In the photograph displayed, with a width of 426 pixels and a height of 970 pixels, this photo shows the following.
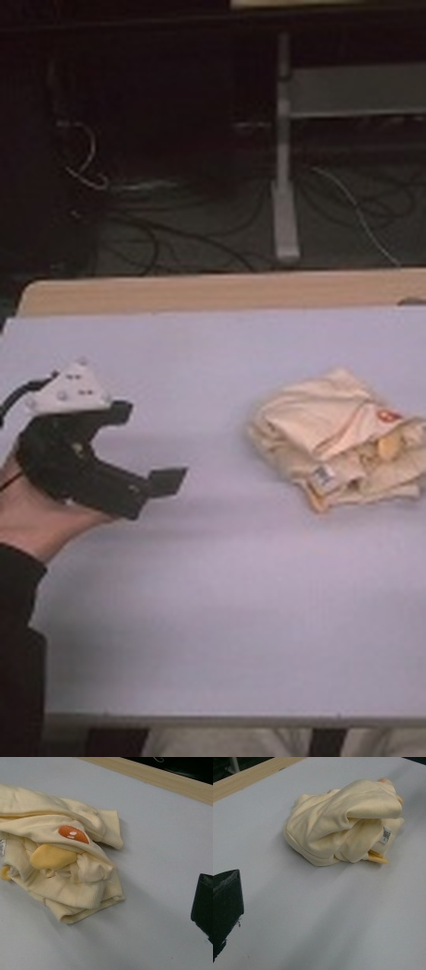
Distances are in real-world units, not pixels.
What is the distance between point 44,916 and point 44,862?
0.238ft

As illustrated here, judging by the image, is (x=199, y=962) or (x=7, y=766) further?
(x=7, y=766)

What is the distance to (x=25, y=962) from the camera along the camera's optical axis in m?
0.189

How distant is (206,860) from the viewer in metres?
0.278

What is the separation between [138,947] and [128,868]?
98 mm

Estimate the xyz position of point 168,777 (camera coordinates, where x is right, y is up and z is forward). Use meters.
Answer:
(0.127, 0.178, 0.446)

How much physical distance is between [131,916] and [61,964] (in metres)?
0.089

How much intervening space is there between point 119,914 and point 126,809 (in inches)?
7.38

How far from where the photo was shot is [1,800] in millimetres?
189

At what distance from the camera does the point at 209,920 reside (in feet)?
0.293

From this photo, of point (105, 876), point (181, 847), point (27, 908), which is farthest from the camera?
point (181, 847)

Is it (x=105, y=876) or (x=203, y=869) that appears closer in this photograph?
(x=105, y=876)

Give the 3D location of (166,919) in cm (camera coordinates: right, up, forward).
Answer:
(6.2, -5.9, 22.6)

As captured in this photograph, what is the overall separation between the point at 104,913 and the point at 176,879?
3.85 inches

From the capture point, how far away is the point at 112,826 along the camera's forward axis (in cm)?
28.0

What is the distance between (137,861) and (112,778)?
0.213m

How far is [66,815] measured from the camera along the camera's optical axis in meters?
0.207

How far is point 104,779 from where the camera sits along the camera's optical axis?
1.325 ft

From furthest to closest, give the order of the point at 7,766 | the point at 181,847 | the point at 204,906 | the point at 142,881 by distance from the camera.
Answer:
the point at 7,766
the point at 181,847
the point at 142,881
the point at 204,906

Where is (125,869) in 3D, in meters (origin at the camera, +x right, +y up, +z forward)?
(0.022, -0.007, 0.266)

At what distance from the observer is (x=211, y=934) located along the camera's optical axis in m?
0.089

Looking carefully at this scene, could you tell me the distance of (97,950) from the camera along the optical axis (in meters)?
0.201
